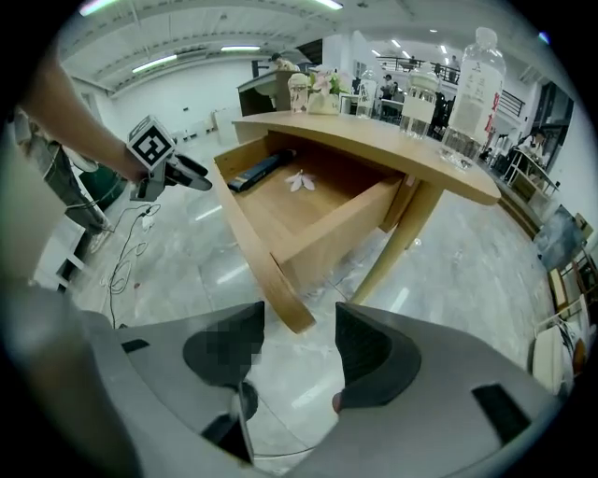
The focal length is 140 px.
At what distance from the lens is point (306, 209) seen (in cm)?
22.9

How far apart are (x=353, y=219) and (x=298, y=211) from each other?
0.367 feet

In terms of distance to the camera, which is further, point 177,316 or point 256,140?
point 177,316

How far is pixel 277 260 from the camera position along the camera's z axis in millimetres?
109

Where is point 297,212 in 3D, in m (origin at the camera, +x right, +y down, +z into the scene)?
(-0.002, -0.038, 0.227)

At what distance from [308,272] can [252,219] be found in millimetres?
138

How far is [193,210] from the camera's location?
2.636 ft

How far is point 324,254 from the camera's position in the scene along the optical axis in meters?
0.143

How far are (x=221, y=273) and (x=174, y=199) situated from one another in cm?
95.1

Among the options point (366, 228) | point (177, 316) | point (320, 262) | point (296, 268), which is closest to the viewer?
point (296, 268)

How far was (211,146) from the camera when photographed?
2096 millimetres

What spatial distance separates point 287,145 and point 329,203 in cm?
26.5

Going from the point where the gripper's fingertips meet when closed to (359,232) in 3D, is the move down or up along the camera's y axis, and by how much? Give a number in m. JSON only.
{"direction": "up", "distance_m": 0.057}

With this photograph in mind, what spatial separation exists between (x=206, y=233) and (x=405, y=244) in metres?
0.806

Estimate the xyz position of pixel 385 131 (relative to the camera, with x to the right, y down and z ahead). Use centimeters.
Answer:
(17.9, -21.8, 22.6)

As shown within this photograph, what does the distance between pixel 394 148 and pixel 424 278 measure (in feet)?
2.037

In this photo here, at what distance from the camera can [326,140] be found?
0.167 m

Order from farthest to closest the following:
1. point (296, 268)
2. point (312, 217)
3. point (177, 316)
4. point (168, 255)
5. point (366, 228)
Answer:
point (168, 255)
point (177, 316)
point (312, 217)
point (366, 228)
point (296, 268)

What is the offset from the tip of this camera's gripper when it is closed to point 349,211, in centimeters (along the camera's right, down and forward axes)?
(5.5, -7.6, 2.3)

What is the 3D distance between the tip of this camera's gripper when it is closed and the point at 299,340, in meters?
0.373

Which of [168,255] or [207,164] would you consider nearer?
[168,255]

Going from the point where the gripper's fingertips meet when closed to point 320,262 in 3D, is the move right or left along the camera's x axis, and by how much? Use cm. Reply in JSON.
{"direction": "right", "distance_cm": 2.9}

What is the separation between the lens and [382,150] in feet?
0.391

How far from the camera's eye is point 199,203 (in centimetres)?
85.7

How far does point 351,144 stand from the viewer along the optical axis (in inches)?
5.55

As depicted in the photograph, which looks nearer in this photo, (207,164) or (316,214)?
(316,214)

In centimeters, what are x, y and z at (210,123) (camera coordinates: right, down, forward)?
(-310.9, -396.6, 370.6)
